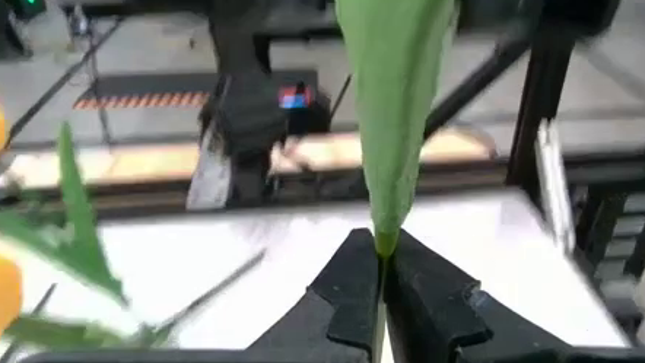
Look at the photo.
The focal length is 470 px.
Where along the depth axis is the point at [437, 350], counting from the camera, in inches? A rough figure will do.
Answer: 3 in
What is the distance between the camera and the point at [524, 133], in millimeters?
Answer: 594 mm
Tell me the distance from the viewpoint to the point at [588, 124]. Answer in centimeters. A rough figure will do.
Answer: 258 cm
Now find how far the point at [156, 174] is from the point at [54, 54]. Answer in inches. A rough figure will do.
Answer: 144 in
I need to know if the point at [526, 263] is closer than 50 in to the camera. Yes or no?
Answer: yes
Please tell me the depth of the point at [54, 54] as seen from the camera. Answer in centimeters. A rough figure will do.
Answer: 368 cm
